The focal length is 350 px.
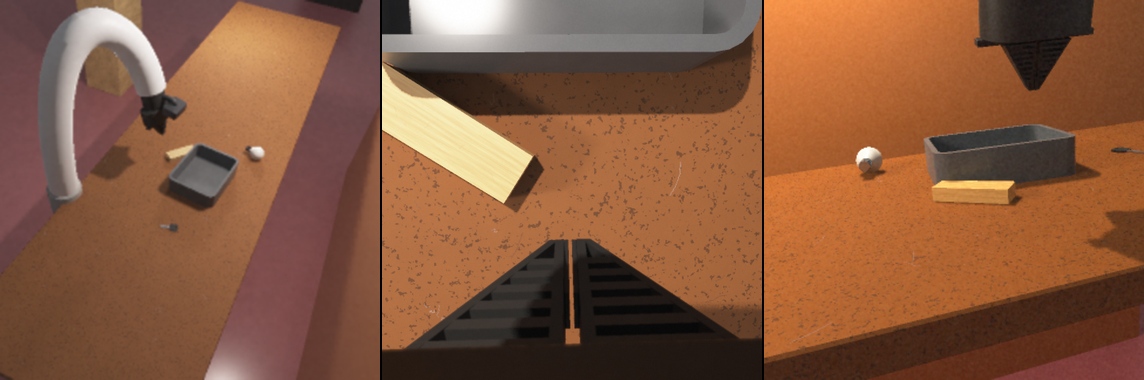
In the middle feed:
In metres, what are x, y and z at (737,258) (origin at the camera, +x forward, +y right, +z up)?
(0.206, 0.098, -0.040)

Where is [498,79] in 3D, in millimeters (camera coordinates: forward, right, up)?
(187, -39, 59)

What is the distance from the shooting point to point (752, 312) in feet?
0.695

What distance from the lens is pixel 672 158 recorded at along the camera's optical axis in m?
0.196

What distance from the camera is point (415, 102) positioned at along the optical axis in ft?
0.565

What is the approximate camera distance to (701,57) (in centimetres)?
15.3

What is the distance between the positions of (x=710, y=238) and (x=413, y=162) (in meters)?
0.173

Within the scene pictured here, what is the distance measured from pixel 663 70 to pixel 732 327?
0.157 metres

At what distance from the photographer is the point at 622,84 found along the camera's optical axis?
0.189 metres

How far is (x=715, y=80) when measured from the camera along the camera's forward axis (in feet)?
0.626

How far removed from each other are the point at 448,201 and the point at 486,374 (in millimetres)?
181

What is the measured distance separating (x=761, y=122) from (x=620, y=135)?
0.079 metres

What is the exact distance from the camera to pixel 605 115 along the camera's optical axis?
0.629ft

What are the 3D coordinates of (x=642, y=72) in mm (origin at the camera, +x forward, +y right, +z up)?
(188, 38, 63)

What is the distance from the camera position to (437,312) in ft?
0.675

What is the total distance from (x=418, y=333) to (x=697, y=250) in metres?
0.172

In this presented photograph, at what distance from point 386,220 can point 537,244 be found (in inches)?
3.37

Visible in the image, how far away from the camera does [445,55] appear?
146mm
